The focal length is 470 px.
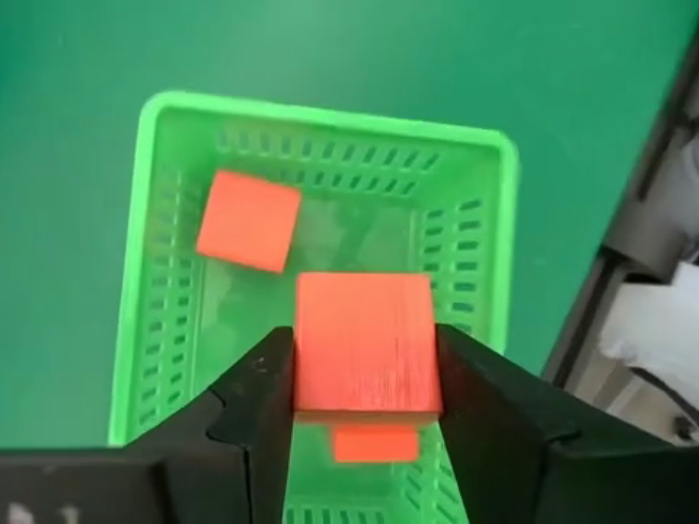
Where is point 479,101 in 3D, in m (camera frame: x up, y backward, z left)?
(0.076, -0.226, -0.061)

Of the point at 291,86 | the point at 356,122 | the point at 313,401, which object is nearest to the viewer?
the point at 313,401

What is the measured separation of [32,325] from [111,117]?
0.09m

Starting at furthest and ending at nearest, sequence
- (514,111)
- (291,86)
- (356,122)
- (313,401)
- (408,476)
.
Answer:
1. (514,111)
2. (291,86)
3. (408,476)
4. (356,122)
5. (313,401)

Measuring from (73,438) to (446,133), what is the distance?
18.2 centimetres

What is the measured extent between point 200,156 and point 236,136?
1.8 centimetres

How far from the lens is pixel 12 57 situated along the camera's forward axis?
17.8 cm

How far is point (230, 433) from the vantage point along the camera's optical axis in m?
0.06

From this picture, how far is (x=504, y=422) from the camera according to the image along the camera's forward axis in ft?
0.23

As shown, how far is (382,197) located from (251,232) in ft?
0.21

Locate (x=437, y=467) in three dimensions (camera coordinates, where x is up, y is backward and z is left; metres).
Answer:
(-0.070, -0.161, -0.030)

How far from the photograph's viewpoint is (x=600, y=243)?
0.783 feet

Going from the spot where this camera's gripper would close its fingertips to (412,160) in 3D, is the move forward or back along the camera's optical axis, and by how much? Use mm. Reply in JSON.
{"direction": "forward", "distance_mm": 56}

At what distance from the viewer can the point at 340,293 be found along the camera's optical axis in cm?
9.8

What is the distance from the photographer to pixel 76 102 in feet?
0.60

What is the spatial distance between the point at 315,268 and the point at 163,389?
0.07m

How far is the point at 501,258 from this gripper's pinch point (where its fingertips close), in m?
0.06

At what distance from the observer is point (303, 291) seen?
98 millimetres

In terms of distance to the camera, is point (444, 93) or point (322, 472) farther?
point (444, 93)

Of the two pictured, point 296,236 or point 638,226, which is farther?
point 638,226

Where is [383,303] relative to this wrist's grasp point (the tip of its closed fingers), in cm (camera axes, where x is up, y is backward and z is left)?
(1.2, 1.1, -0.4)

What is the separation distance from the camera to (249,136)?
0.489 ft

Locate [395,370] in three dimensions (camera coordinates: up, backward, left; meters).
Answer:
(-0.021, -0.093, -0.009)

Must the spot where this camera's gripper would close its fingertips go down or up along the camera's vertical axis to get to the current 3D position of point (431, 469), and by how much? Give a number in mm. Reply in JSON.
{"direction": "down", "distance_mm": 51}

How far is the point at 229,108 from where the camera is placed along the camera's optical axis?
137 mm

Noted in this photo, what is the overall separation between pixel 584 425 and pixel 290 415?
0.157 ft

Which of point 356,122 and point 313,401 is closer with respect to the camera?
point 313,401
